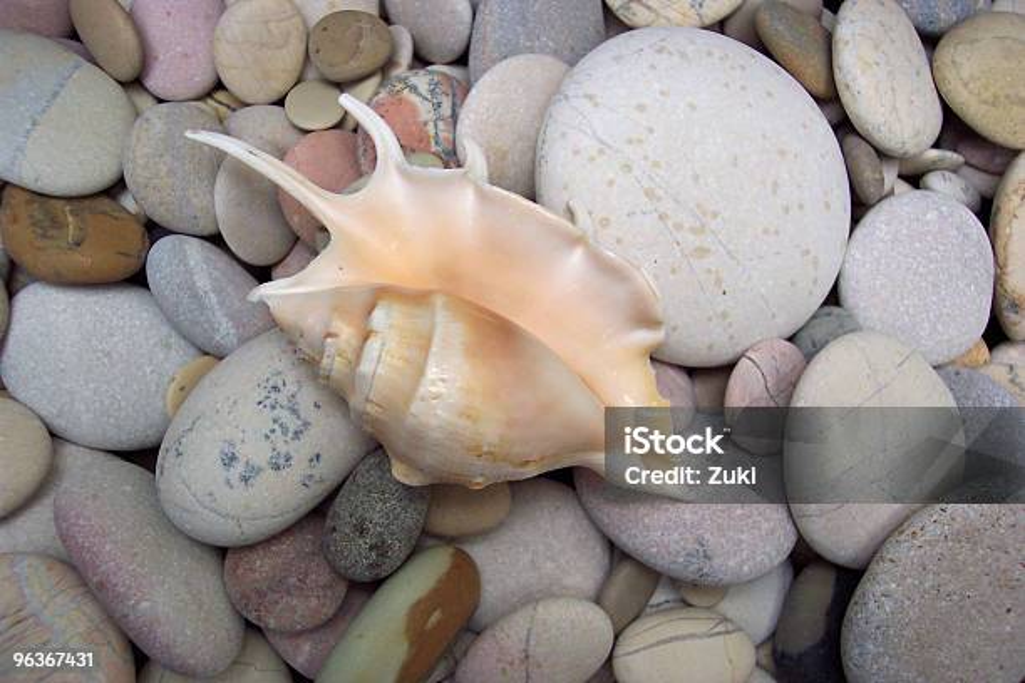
The longest measurement of the oval pebble @ (x=148, y=570) is around 5.9cm.
The speckled stone @ (x=715, y=190) has a width of 8.6cm.
The true width of the oval pebble @ (x=148, y=570) is 2.7cm.
